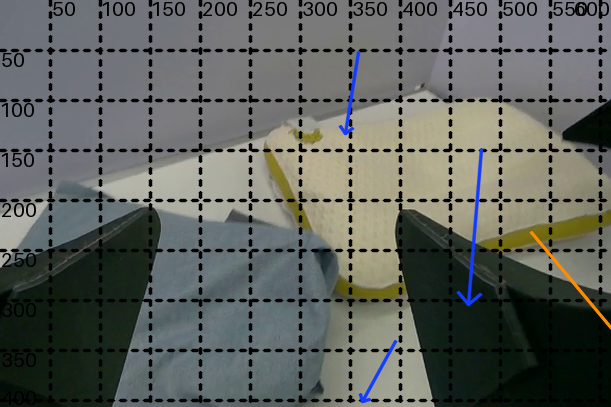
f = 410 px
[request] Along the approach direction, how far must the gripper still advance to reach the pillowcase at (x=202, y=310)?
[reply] Around 9.1 centimetres.
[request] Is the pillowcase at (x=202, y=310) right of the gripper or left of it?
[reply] Left.
